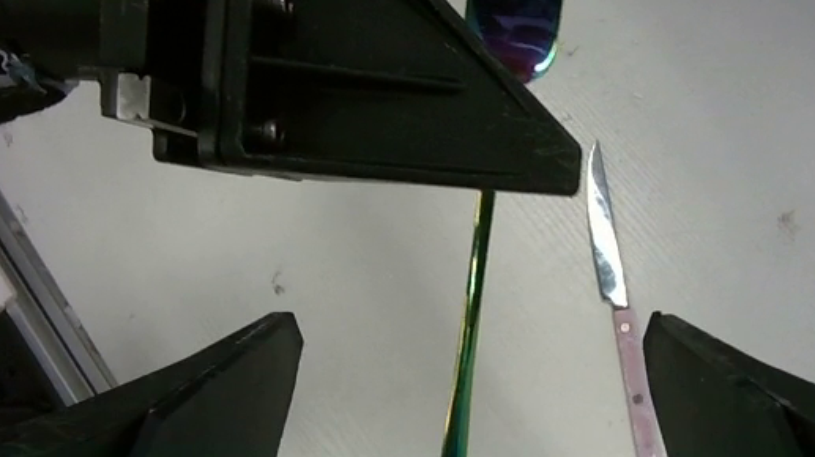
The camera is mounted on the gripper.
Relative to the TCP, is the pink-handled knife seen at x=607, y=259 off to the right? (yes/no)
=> yes
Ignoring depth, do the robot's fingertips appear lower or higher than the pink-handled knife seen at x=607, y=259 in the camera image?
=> lower
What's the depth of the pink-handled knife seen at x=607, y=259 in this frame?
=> 42.4 centimeters
